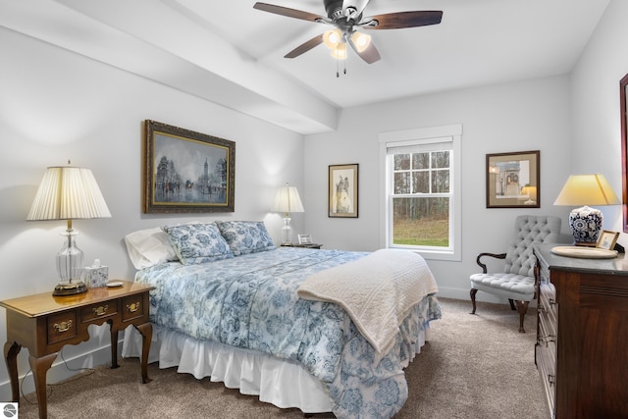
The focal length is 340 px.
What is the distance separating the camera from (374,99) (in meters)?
4.86

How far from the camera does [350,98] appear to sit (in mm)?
4816

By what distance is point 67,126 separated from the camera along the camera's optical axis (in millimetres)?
2568

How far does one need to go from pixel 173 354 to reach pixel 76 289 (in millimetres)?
829

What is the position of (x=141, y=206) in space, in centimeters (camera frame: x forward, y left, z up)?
(310, 157, 3)

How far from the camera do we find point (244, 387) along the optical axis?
220cm

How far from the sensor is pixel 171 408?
6.84ft

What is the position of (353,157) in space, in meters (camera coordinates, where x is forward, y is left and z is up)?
(5.24, -0.61, 0.80)

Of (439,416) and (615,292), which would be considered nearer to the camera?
(615,292)

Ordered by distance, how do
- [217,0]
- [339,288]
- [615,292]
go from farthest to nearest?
[217,0] → [339,288] → [615,292]

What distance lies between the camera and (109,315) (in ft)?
7.27

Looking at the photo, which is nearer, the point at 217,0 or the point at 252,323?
the point at 252,323

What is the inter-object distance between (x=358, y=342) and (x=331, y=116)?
3.89m

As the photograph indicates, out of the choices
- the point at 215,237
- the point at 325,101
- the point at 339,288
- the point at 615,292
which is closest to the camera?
the point at 615,292

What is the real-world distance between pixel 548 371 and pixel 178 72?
3510 mm

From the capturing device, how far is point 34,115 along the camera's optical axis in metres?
2.39

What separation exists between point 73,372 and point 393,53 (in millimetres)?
3912

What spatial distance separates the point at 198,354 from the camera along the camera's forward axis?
94.9 inches

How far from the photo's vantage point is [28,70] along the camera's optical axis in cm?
236

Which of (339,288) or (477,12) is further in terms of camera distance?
(477,12)

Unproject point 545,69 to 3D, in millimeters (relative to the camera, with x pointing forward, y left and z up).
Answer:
(3822, -2587, 1571)

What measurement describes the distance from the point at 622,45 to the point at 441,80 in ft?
6.40

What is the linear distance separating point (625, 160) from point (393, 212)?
2.97 metres
